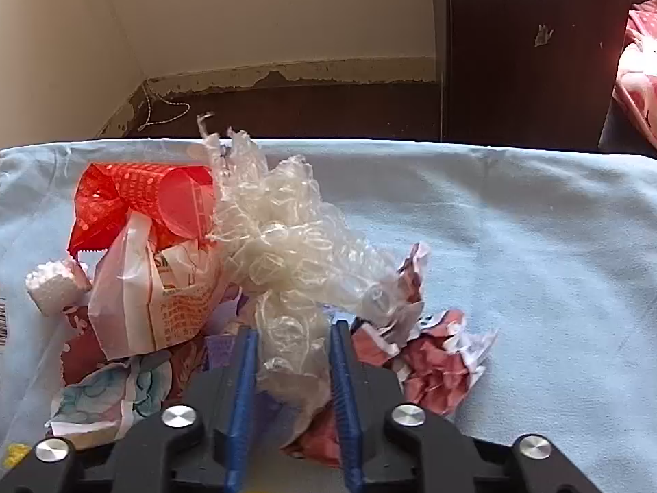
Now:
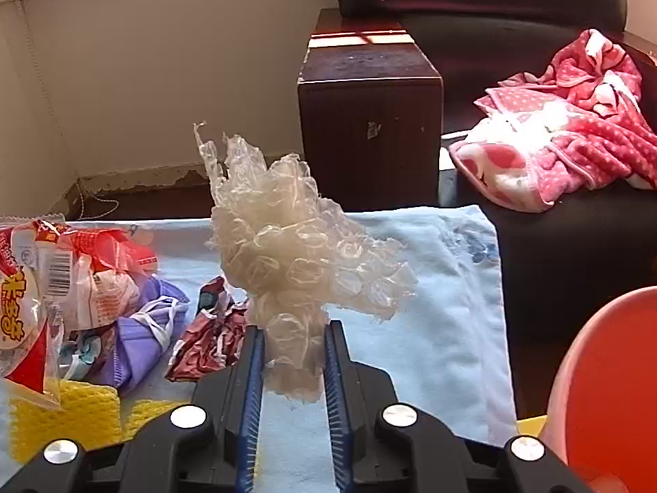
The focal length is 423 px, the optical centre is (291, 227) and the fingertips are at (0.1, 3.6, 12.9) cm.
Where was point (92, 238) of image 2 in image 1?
[156, 183]
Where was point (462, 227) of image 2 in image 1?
out of view
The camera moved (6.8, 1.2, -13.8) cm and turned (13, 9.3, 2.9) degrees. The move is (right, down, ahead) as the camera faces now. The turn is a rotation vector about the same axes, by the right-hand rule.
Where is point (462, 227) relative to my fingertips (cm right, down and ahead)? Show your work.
Same point in image 1: out of view, so can't triangulate
Depth ~ 32.7 cm
Right of the camera ~ 14.0 cm
Down from the camera ~ 0.0 cm
From the fingertips = (right, down, depth) - fingertips = (14.0, 0.0, 32.7) - (0.1, 3.6, 12.9) = (13.9, -3.6, 19.8) cm
If I closed now, would that point be between the fingertips? no
